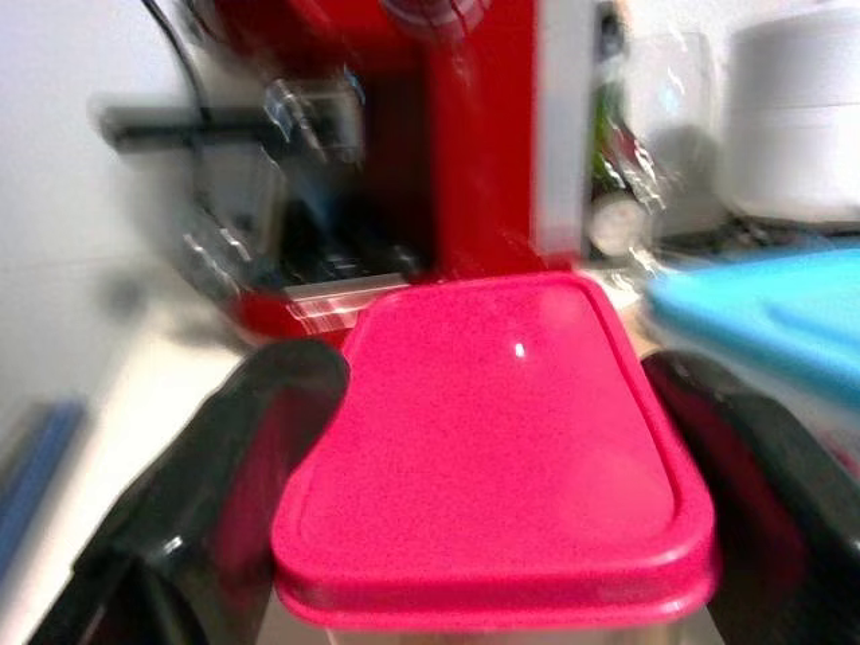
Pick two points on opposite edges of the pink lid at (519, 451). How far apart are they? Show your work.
Actual size ≈ 5.8 cm
Edge pixels: (304, 459), (684, 446)
Size in the image = √((684 − 304)² + (459 − 446)²) = 380 px
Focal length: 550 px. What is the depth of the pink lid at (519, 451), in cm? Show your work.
Distance from the camera = focal length × actual size ÷ size in the image = 550 × 5.8 ÷ 380 = 8.4 cm
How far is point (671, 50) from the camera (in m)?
0.444
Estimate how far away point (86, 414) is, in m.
0.485
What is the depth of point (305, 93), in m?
0.328
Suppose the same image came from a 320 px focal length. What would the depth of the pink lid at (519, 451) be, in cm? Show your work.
Distance from the camera = focal length × actual size ÷ size in the image = 320 × 5.8 ÷ 380 = 4.9 cm
